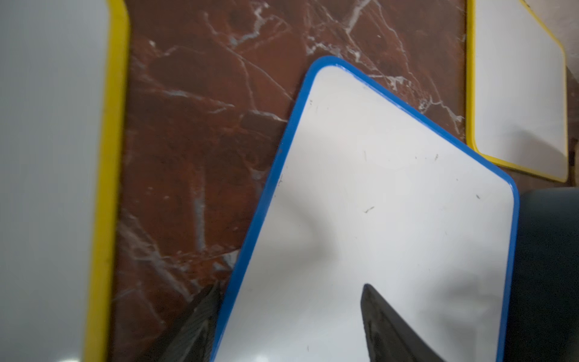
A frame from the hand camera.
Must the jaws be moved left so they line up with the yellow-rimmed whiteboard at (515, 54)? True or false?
false
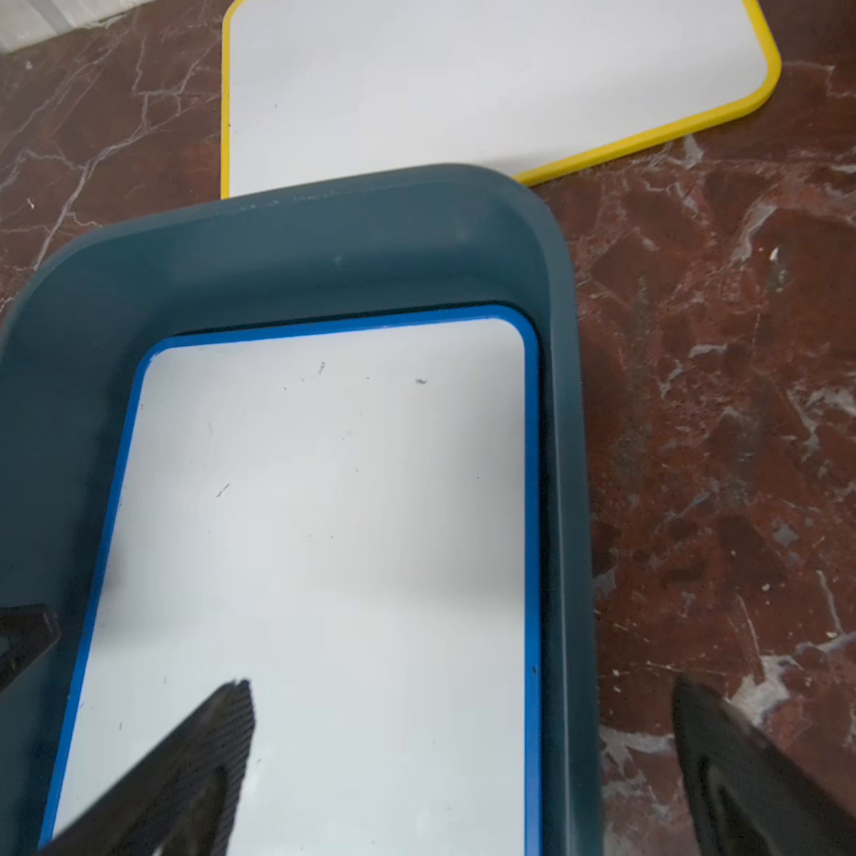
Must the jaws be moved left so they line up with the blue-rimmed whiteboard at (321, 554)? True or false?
true
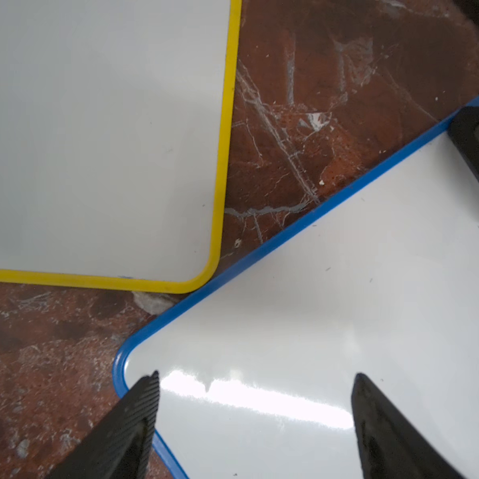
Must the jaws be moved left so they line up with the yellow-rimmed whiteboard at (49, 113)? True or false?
true
